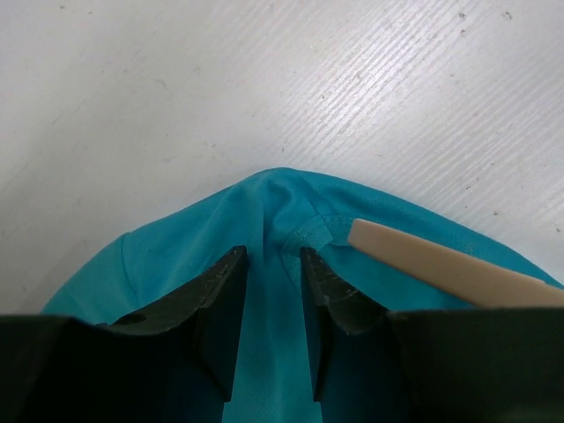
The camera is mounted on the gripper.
In the real scene, the point at (131, 162) and the point at (300, 75) are separated by 0.098 m, point to point.
Of the point at (284, 170) and the point at (131, 162), nearest the camera position is the point at (284, 170).
The point at (300, 75) has a depth from the camera of 0.162 m.
The estimated depth of the point at (243, 64) from the camera is 0.166 m.
In camera coordinates, the point at (207, 226) has a depth of 0.155 m.
